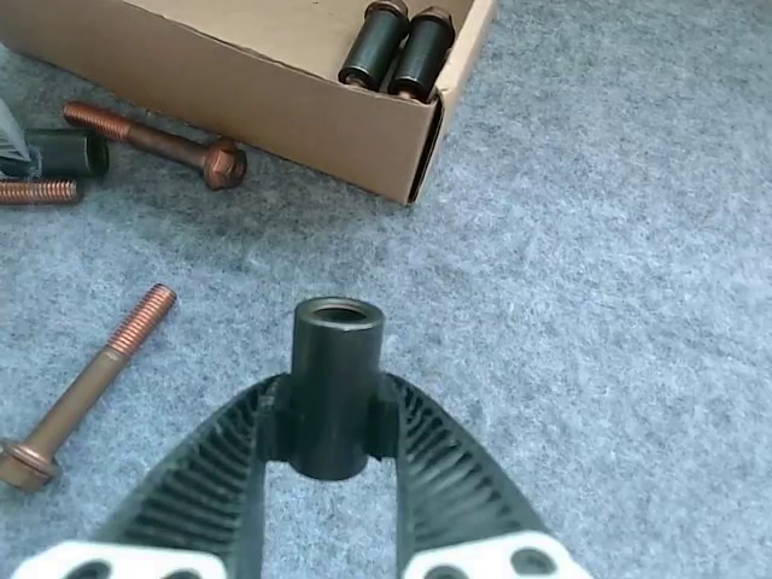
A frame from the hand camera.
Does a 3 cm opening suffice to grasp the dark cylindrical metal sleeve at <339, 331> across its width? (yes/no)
yes
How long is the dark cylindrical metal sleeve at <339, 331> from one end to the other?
3.9 cm
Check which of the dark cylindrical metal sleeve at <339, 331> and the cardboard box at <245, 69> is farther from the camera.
the cardboard box
